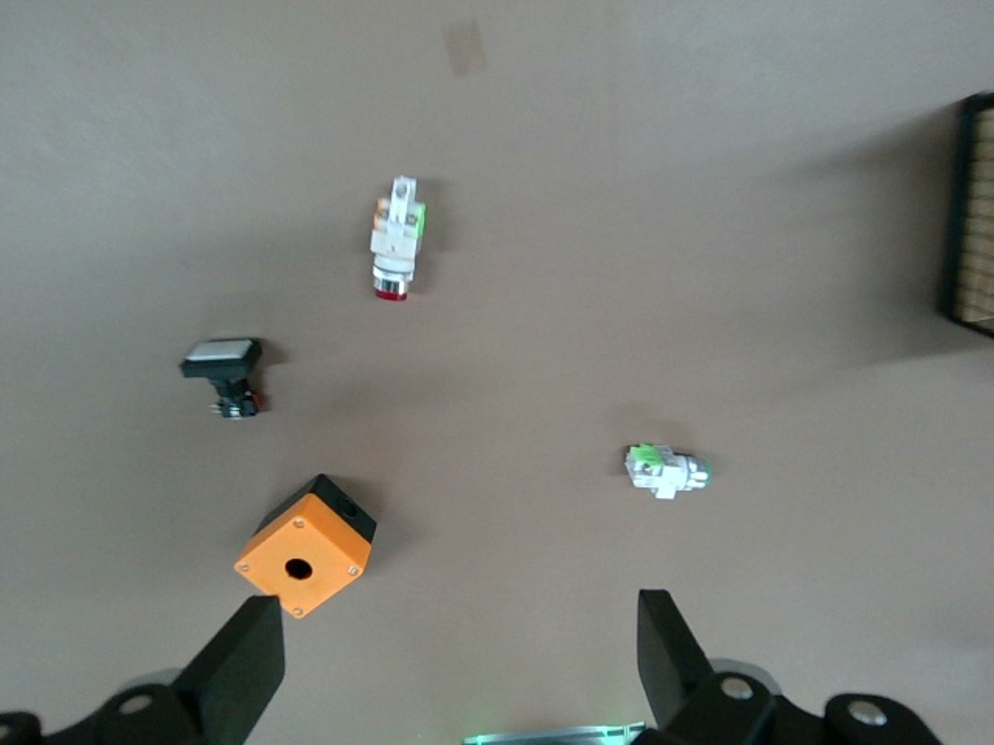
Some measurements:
Work out how far the gripper fingertips are from the orange box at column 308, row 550. Give it in inches.
=> around 13.0 in
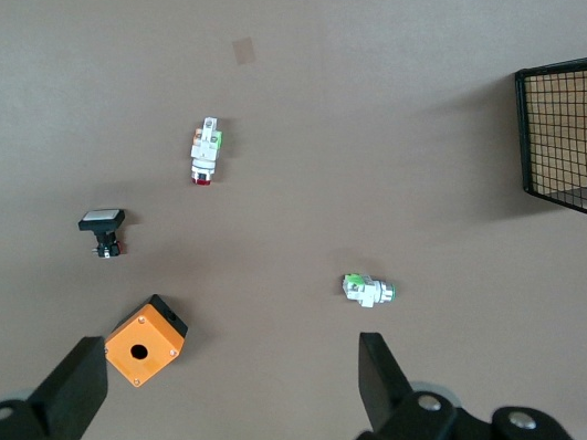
Work out how far the gripper fingertips are from the orange box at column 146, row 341. Give it in inches.
=> around 16.1 in
